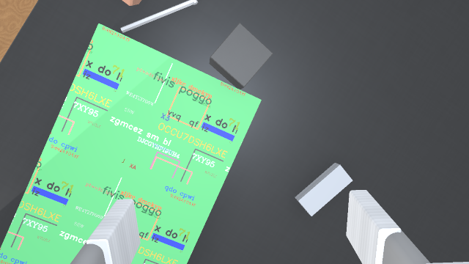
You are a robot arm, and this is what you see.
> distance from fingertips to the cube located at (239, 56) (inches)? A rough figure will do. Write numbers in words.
Six inches
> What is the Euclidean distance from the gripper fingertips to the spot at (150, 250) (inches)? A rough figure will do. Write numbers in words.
Seven inches
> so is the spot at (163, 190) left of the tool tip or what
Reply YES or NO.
YES
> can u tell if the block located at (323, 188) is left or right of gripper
Right
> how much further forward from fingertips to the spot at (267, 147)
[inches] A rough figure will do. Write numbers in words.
Six inches
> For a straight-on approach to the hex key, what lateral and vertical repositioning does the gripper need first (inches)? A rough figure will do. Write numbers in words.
Left: three inches, up: four inches
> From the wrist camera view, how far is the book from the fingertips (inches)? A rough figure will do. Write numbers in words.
Six inches
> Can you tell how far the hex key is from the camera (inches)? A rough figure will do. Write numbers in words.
Eleven inches
